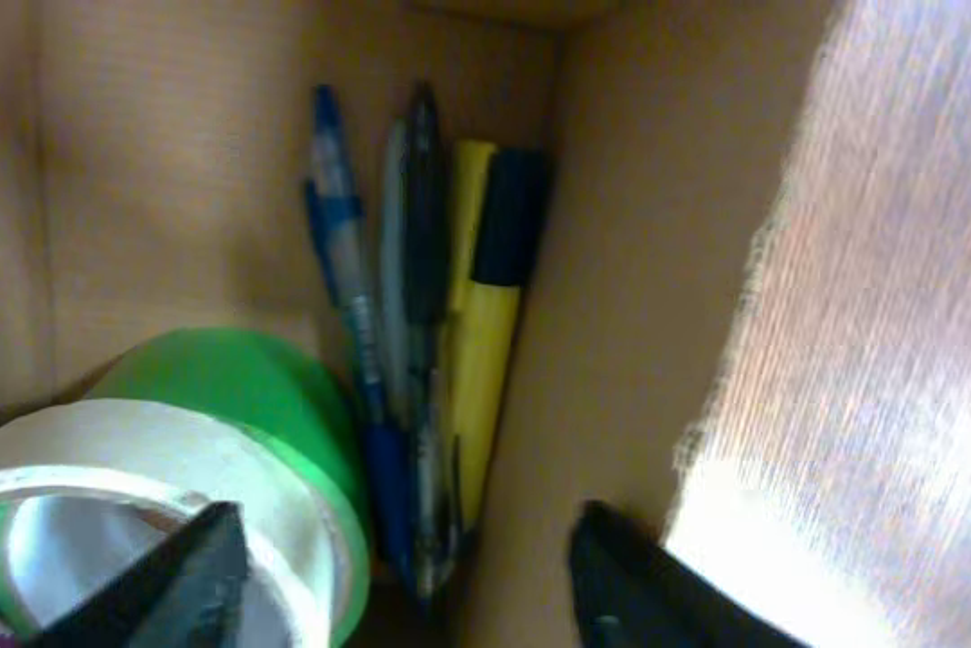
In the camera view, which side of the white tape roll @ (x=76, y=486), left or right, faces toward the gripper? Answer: right
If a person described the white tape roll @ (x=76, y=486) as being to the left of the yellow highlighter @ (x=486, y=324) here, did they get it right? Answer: yes
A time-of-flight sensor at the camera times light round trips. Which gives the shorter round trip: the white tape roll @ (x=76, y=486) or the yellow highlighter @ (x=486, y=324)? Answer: the white tape roll
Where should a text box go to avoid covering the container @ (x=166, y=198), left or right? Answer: right
